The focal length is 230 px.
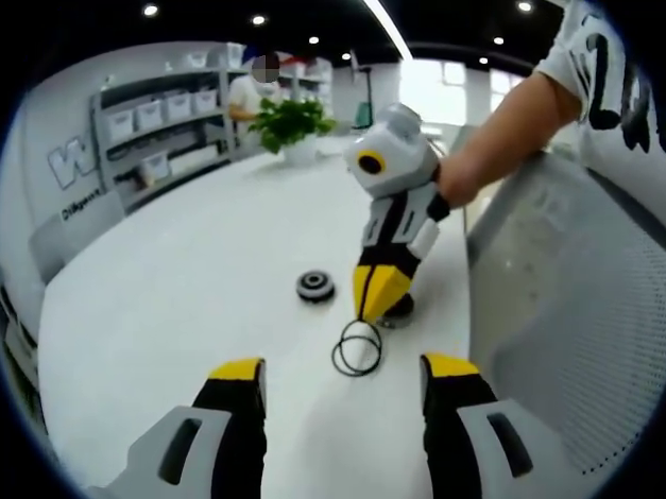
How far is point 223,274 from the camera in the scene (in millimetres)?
299

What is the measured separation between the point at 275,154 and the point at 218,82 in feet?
7.187

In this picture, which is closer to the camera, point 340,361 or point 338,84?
point 340,361

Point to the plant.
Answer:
(290, 121)

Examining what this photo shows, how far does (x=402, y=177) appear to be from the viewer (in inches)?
7.39

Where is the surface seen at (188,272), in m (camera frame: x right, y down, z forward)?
(-0.232, 0.035, 0.309)

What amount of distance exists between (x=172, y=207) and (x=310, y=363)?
74.8 centimetres

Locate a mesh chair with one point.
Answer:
(567, 311)

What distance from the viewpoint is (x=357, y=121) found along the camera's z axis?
1.880 meters

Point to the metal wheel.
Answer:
[313,286]

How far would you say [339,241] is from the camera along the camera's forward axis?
1.139ft

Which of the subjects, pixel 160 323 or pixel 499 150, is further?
pixel 160 323

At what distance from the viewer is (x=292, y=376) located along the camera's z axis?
17.0 cm

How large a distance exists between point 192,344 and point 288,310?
0.118 meters

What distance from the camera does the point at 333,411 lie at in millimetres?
142

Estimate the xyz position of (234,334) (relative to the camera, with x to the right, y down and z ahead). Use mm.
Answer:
(-104, 89, 210)

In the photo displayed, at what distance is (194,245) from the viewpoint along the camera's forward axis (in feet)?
1.246

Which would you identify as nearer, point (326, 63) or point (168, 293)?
point (168, 293)

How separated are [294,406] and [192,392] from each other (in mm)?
101

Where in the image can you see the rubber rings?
[356,350]

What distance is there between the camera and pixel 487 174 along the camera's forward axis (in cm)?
20.5
